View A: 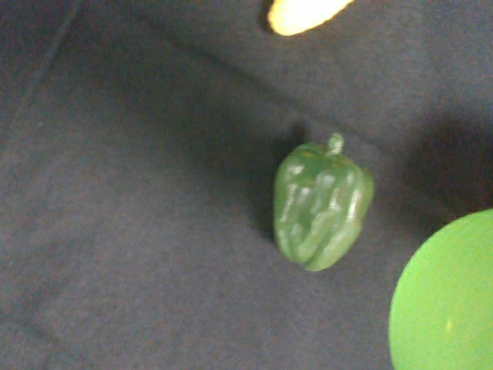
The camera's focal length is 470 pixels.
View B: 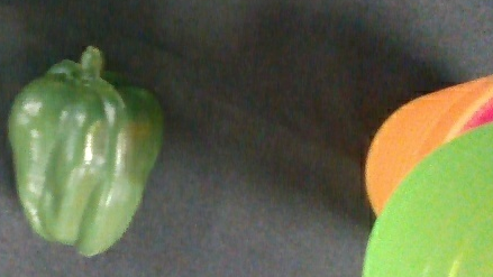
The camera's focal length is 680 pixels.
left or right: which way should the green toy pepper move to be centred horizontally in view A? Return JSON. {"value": "left"}
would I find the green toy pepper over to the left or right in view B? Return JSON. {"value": "left"}
